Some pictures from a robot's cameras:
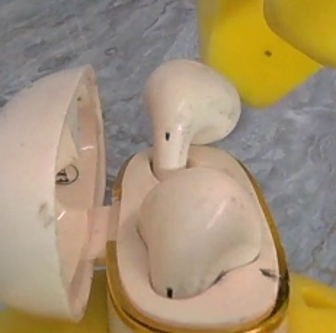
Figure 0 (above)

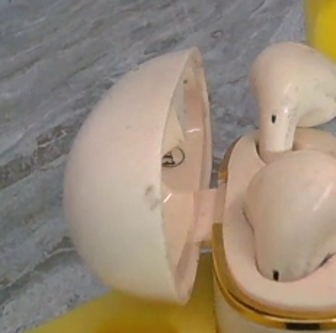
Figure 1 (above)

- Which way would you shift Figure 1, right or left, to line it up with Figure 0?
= left
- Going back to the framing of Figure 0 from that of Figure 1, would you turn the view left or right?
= right
